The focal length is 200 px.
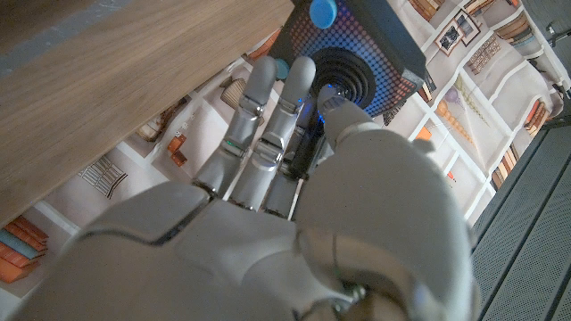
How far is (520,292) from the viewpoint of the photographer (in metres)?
1.040

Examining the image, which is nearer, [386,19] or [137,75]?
[386,19]

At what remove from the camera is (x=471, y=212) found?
0.666m

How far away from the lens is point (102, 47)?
0.259m

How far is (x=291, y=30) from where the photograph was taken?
0.124m

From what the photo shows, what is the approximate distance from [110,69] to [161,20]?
0.100 meters

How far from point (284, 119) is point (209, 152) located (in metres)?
0.422

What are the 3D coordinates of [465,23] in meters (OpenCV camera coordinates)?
(0.620, -0.467, 0.697)

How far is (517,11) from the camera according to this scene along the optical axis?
28.85 inches

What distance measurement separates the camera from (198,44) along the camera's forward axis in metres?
0.378

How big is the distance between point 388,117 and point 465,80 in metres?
0.338

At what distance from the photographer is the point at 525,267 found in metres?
1.111

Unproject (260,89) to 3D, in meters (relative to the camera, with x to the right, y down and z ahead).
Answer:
(-0.016, -0.040, 0.110)

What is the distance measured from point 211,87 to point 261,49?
17.6cm

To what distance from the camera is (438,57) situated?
0.672m

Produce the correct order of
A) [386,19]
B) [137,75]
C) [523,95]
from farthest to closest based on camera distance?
[523,95], [137,75], [386,19]

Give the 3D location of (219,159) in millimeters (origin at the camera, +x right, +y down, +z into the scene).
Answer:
(-36, -4, 102)

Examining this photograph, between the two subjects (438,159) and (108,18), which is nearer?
(108,18)

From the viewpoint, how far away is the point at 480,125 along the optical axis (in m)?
0.694

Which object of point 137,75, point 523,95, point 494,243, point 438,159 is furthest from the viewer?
point 494,243

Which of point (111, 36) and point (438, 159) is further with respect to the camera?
point (438, 159)

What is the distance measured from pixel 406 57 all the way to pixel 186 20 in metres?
0.346

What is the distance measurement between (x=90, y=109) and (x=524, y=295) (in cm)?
182.7
